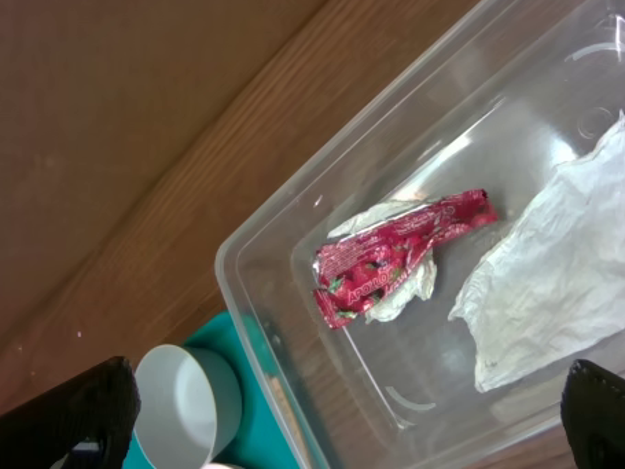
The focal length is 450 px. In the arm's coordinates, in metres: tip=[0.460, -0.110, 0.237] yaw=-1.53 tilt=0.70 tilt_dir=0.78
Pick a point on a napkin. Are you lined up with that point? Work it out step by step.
Napkin: at (600, 248)
Where the gripper would land if it went straight down: (520, 295)
Offset right in the picture ≈ 0.047 m
Offset up in the picture ≈ 0.030 m
Picture right, in the arm's axes = (cos(yaw), sin(yaw)) = (cos(-1.53), sin(-1.53)) = (0.041, -0.999)
Picture up, in the arm's axes = (-sin(yaw), cos(yaw)) = (0.999, 0.041)
Move = offset right × picture right + offset up × picture up = 0.047 × (0.041, -0.999) + 0.030 × (0.999, 0.041) = (0.032, -0.046) m
Target = tip + move = (0.460, -0.110) + (0.032, -0.046) = (0.492, -0.156) m
Distance to move = √(0.032² + (-0.046)²) = 0.056 m
Lined up (within 0.02 m)? 0.056 ≥ 0.02, so no
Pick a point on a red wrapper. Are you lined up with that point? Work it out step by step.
Red wrapper: at (394, 248)
Where the gripper would land if it went straight down: (520, 295)
Offset right in the picture ≈ -0.079 m
Offset up in the picture ≈ 0.030 m
Picture right, in the arm's axes = (cos(yaw), sin(yaw)) = (cos(-1.53), sin(-1.53)) = (0.041, -0.999)
Picture up, in the arm's axes = (-sin(yaw), cos(yaw)) = (0.999, 0.041)
Move = offset right × picture right + offset up × picture up = -0.079 × (0.041, -0.999) + 0.030 × (0.999, 0.041) = (0.027, 0.080) m
Target = tip + move = (0.460, -0.110) + (0.027, 0.080) = (0.487, -0.030) m
Distance to move = √(0.027² + 0.080²) = 0.084 m
Lined up (within 0.02 m)? 0.084 ≥ 0.02, so no
